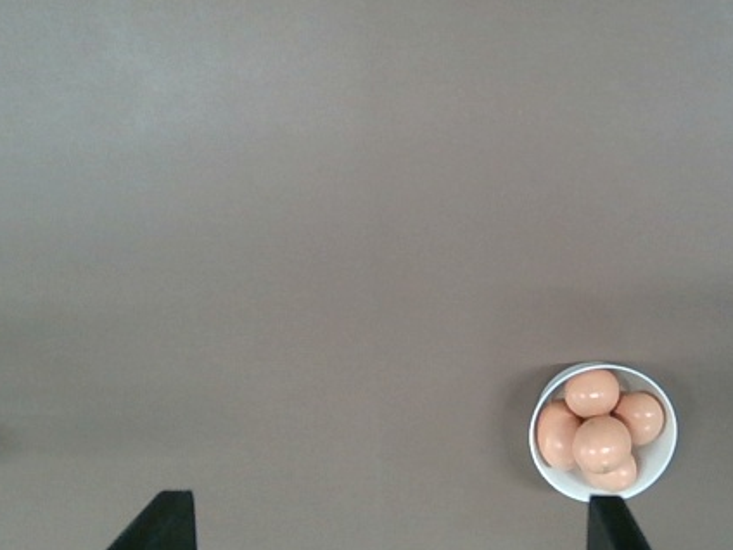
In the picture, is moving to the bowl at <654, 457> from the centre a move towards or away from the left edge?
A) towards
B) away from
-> B)
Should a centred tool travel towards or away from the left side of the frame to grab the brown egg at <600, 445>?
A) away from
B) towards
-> A)
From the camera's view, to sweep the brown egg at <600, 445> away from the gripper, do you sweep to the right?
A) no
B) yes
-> B)
